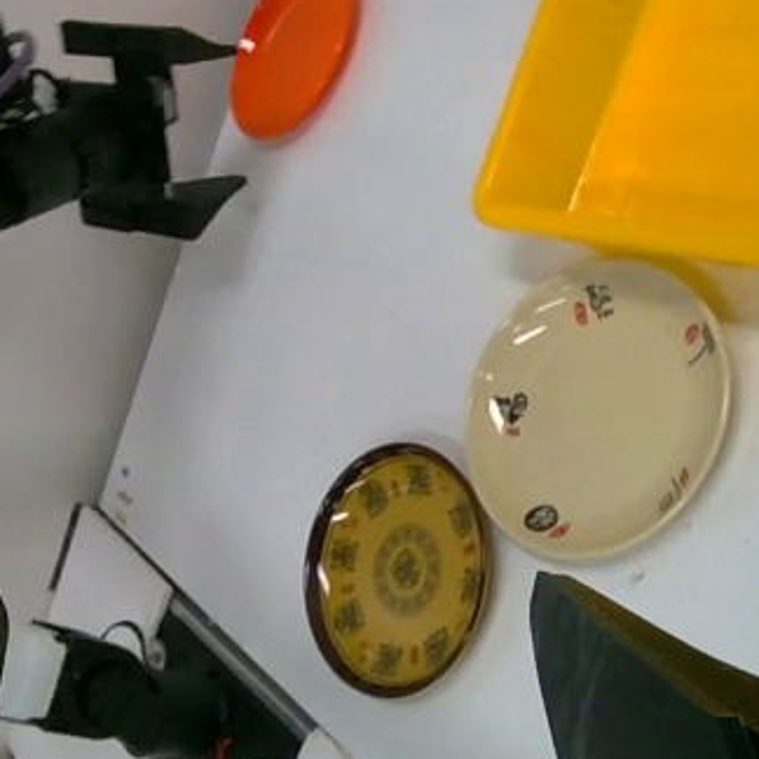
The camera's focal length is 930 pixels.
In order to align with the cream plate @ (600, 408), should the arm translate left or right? Right
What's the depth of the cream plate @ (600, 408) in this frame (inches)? Around 18.4 inches
